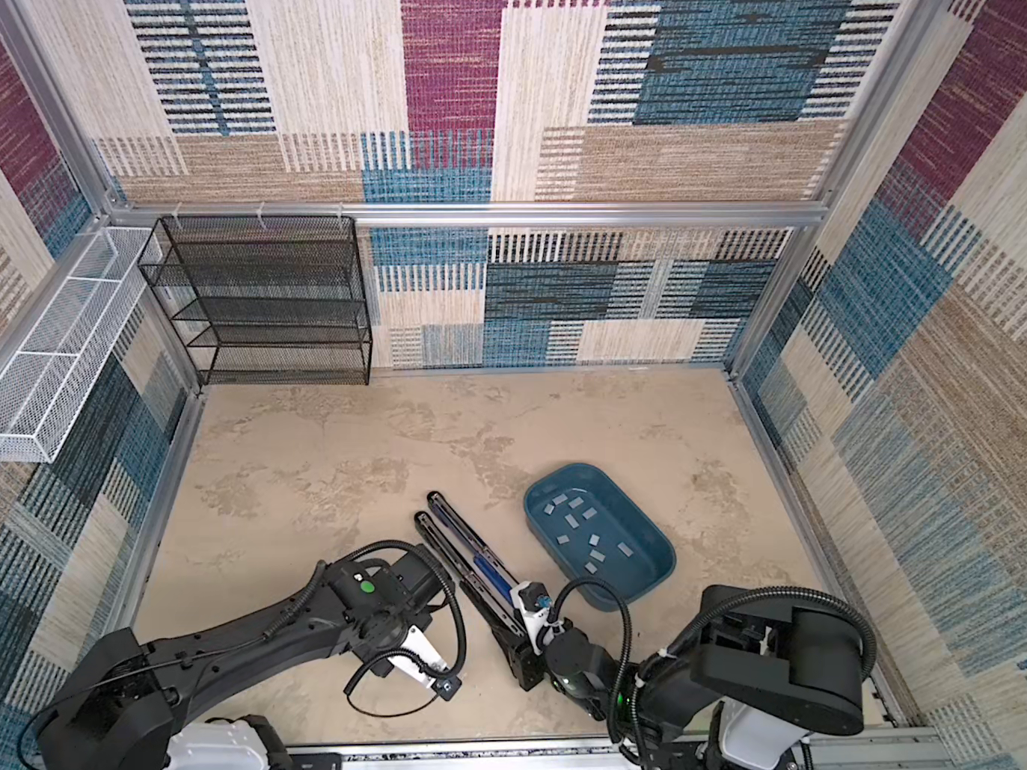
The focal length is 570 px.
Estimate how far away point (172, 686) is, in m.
0.436
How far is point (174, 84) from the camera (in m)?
0.812
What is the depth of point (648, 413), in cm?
116.7
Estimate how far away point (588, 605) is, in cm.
89.2
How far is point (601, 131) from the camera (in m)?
0.883
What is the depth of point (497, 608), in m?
0.877
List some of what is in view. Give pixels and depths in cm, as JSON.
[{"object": "black wire mesh shelf", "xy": [255, 300], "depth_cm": 112.3}, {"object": "teal plastic tray", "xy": [592, 525], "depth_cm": 99.3}, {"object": "white wire mesh basket", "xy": [19, 417], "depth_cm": 71.2}]
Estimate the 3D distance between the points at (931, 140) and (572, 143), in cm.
47.7
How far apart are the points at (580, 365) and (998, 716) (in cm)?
84.8
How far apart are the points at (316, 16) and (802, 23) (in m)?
0.656
